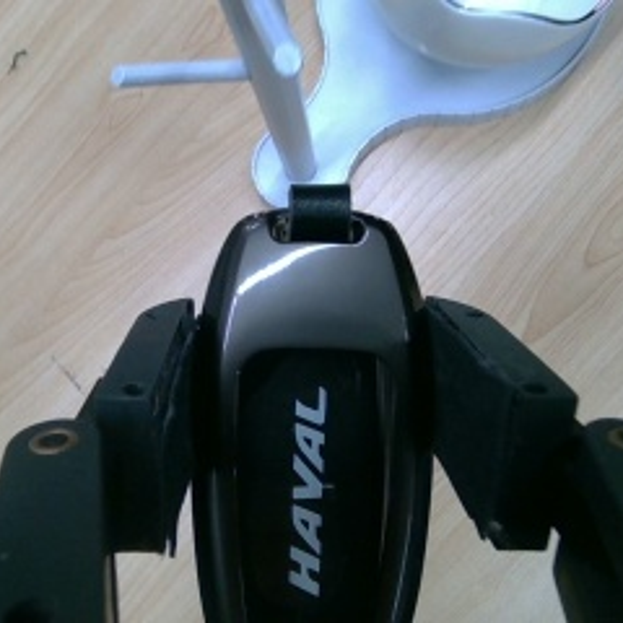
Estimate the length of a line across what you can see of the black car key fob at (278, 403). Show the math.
True size ≈ 3.8 cm
Endpoints: (198, 403), (424, 403)
Size in the image = 424 - 198 = 226 px
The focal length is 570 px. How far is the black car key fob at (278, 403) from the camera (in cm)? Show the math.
Distance = focal length * true size / size in the image = 570 * 3.8 / 226 = 9.6 cm
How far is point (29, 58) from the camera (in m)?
0.384
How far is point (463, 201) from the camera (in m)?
0.330
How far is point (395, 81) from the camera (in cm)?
33.0
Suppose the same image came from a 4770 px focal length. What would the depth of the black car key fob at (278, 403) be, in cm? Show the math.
Distance = focal length * true size / size in the image = 4770 * 3.8 / 226 = 80.2 cm
